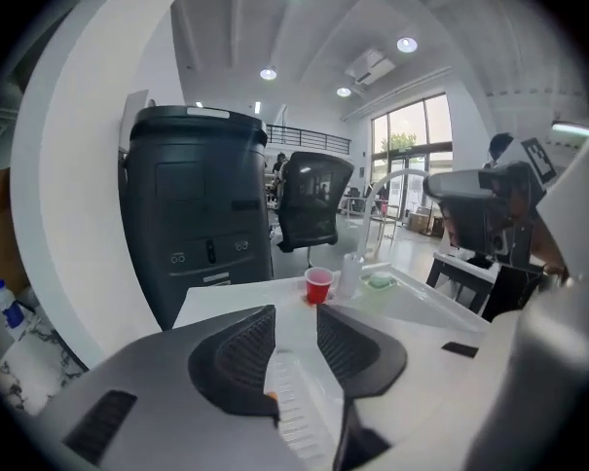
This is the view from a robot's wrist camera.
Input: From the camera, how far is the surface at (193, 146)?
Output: About 36.7 centimetres
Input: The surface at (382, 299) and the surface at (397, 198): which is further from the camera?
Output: The surface at (397, 198)
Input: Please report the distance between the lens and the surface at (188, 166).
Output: About 37.8 centimetres
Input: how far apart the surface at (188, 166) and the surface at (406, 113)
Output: About 643.2 centimetres
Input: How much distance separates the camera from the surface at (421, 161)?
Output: About 342.5 centimetres
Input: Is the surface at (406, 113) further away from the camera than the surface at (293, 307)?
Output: Yes
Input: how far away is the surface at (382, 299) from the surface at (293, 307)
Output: About 25.8 centimetres
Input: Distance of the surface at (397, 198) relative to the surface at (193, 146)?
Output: About 570.0 centimetres
